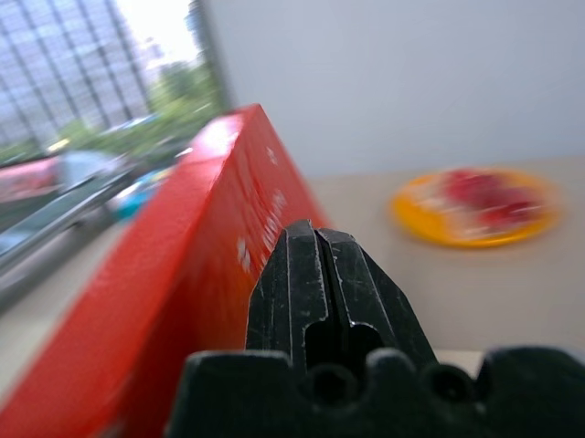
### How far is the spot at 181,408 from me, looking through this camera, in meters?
0.050 meters or so.

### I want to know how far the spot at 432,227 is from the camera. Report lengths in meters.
The depth is 0.416 meters.

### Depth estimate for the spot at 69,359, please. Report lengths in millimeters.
Approximately 88 millimeters.

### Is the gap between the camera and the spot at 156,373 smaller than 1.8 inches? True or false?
false

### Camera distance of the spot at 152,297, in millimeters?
About 98 millimeters.

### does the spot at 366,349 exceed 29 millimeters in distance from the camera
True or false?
true

